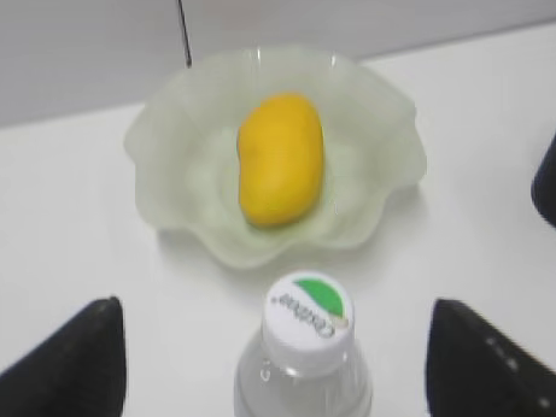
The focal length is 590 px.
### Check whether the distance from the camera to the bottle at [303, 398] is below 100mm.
nope

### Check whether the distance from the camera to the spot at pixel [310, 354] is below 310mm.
yep

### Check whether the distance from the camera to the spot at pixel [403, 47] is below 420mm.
nope

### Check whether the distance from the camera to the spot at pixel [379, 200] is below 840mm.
yep

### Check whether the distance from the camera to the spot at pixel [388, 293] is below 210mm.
nope

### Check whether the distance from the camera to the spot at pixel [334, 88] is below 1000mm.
yep

